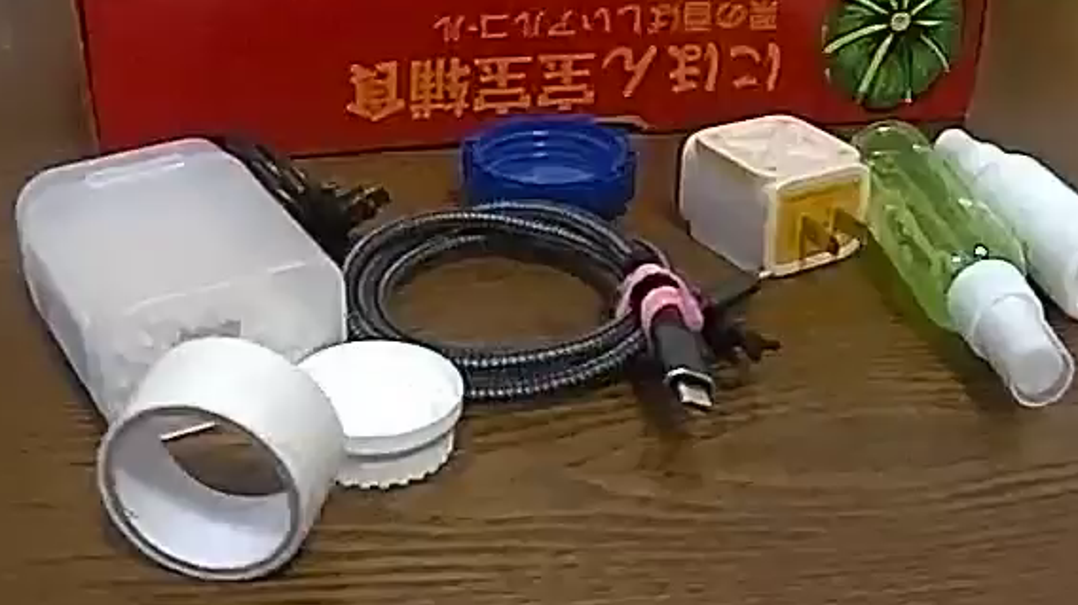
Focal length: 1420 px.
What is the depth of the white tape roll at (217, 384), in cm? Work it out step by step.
Actual size ≈ 5.2 cm
Opposite edges: (163, 566), (275, 352)
Size in the image = sqrt((275 - 163)^2 + (566 - 352)^2) = 242 px
Depth = focal length * actual size / size in the image = 1420 * 5.2 / 242 = 30.5 cm
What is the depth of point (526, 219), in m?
0.41
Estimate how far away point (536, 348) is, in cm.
34.5
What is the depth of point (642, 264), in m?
0.38
